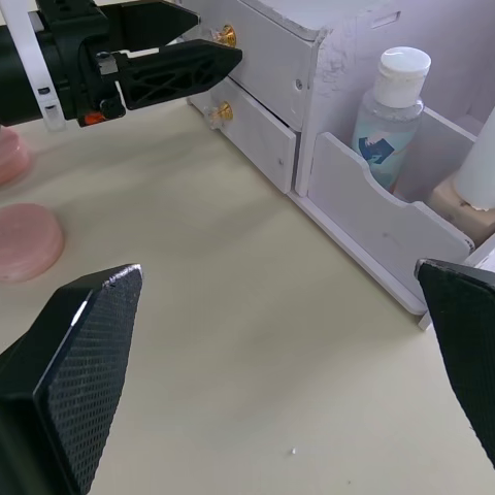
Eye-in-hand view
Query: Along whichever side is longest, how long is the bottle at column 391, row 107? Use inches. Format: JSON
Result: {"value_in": 2.4}
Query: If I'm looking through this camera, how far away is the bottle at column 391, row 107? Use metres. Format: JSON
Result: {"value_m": 0.194}
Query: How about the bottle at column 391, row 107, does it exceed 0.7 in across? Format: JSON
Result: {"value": true}
